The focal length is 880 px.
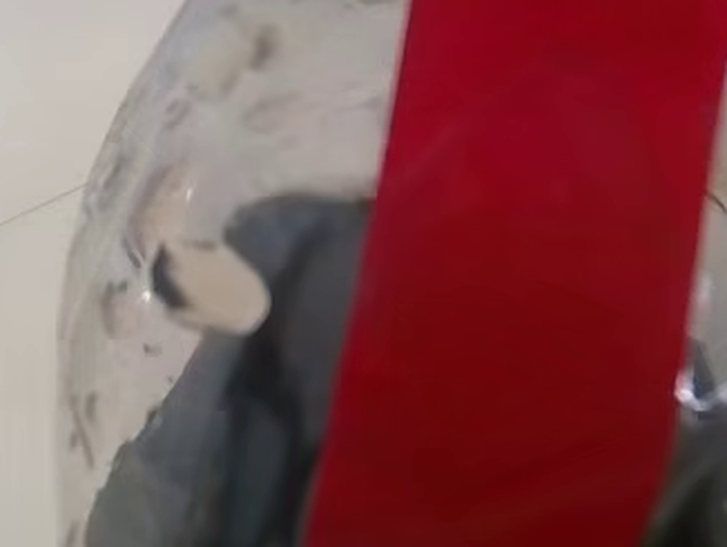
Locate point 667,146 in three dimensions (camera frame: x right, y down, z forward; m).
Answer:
(0.026, -0.011, 0.077)

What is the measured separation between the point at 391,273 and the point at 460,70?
19 millimetres

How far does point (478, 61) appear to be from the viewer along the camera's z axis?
0.077 metres

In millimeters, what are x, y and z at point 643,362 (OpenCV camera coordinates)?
(23, 7, 73)

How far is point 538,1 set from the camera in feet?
0.252

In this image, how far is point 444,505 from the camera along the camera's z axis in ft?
0.238

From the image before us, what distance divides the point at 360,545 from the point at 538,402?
1.9 centimetres

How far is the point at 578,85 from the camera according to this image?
76mm

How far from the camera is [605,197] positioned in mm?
74

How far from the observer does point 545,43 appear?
0.251 ft

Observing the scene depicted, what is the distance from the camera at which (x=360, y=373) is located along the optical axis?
7.4 cm

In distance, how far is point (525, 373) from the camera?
7.2 centimetres

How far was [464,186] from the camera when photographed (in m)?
0.074

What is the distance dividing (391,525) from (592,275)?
0.026m

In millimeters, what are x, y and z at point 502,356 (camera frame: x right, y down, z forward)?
(11, 7, 73)
